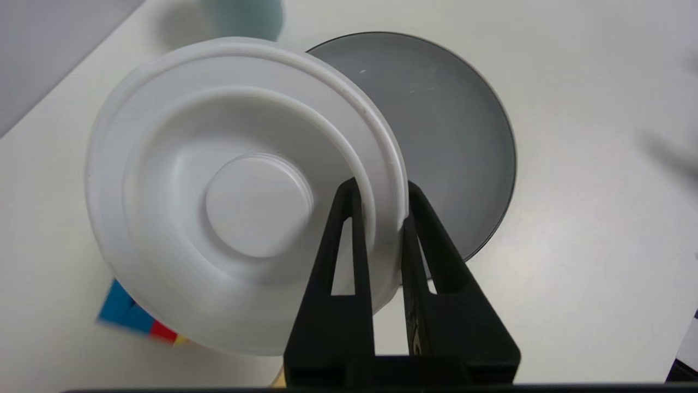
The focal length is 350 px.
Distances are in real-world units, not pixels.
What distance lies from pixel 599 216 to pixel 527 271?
85mm

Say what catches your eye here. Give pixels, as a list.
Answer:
- white ringed container (246, 197)

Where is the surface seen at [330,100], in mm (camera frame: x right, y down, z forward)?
(-5, -31, 116)

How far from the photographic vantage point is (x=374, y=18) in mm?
356

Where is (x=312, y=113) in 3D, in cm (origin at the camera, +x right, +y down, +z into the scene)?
(-1.1, -2.7, 11.7)

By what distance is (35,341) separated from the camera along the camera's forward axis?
28.3 centimetres

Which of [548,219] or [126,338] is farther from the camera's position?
[548,219]

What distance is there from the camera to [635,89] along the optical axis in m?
0.34

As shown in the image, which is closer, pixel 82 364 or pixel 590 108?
pixel 82 364

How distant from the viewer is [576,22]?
35.8 cm

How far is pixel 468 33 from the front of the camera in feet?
1.16

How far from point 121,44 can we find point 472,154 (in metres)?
0.36

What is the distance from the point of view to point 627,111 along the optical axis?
333 mm

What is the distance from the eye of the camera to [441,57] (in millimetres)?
326

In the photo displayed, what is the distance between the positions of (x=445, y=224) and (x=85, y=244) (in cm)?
31.1

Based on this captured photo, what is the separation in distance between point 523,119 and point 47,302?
449 millimetres

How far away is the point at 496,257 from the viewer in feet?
0.99
